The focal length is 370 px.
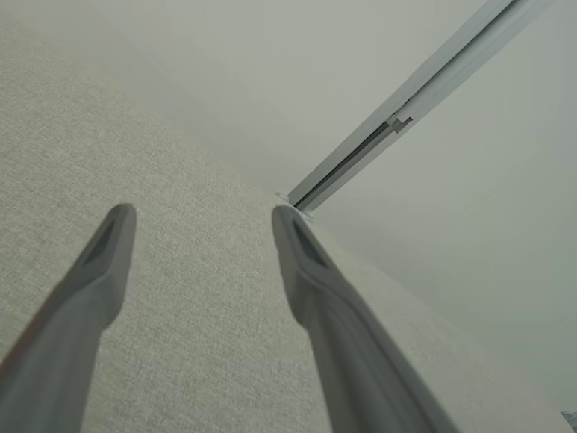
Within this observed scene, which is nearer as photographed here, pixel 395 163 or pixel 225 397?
pixel 225 397

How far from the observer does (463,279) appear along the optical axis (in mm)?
915

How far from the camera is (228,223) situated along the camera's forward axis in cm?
32.3

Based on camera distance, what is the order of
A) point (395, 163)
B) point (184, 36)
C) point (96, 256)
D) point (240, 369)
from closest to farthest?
point (96, 256) < point (240, 369) < point (184, 36) < point (395, 163)

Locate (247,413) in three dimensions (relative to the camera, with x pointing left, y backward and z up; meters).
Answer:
(0.023, -0.212, -0.111)

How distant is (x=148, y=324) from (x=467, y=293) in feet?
2.909

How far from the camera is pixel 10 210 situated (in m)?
0.182

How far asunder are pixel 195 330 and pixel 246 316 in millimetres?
47

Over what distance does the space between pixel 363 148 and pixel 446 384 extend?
462 mm

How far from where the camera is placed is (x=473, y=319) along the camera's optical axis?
0.982m

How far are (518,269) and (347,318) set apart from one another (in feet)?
3.140

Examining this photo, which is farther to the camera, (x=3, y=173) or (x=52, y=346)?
(x=3, y=173)

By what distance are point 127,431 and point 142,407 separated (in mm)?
13

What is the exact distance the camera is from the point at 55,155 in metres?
0.232

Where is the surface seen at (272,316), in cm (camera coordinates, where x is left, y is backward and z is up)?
(1.2, -28.0, -7.4)

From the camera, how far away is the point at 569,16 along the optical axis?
0.631 m

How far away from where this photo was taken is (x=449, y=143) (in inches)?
29.16

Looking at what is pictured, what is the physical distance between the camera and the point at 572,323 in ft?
3.216

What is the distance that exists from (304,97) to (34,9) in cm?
51.4

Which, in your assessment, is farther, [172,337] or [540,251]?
[540,251]

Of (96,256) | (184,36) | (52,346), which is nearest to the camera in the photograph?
(52,346)

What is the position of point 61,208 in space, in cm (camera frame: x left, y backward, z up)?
(14.1, -20.8, 0.4)

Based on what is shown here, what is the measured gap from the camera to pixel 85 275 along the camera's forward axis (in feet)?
0.245
